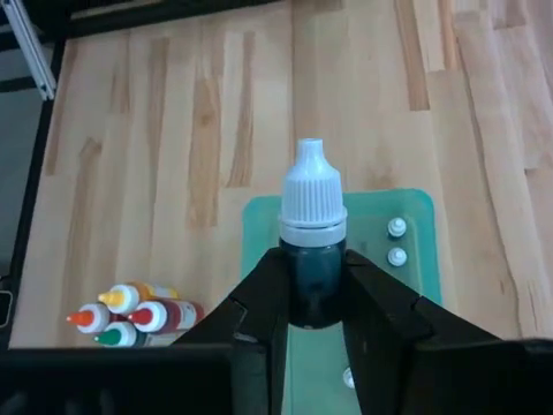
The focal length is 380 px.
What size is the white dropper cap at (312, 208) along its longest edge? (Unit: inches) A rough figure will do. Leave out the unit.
1
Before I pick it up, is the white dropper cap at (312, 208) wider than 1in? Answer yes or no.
No.
